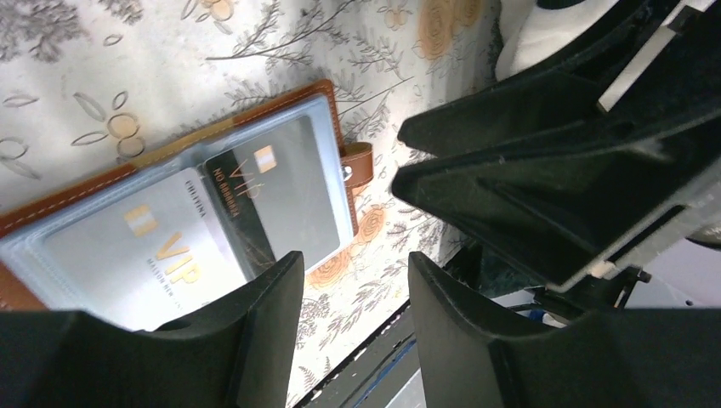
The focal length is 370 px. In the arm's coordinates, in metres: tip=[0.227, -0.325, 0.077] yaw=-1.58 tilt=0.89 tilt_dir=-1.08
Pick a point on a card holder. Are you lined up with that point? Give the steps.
Card holder: at (199, 159)
Where the gripper would land if it went straight down: (277, 210)
Error right in the picture ≈ -0.032 m
Error up in the picture ≈ 0.036 m
Picture right, in the arm's axes = (cos(yaw), sin(yaw)) = (cos(-1.58), sin(-1.58)) = (-0.009, -1.000)
Picture up, in the arm's axes = (-sin(yaw), cos(yaw)) = (1.000, -0.009)
Move = error right × picture right + error up × picture up = -0.032 × (-0.009, -1.000) + 0.036 × (1.000, -0.009) = (0.036, 0.032) m
Goal = tip + move = (0.227, -0.325) + (0.036, 0.032) = (0.263, -0.293) m
Distance to move = √(0.036² + 0.032²) = 0.048 m
Lined up (within 0.02 m)? 0.048 ≥ 0.02, so no
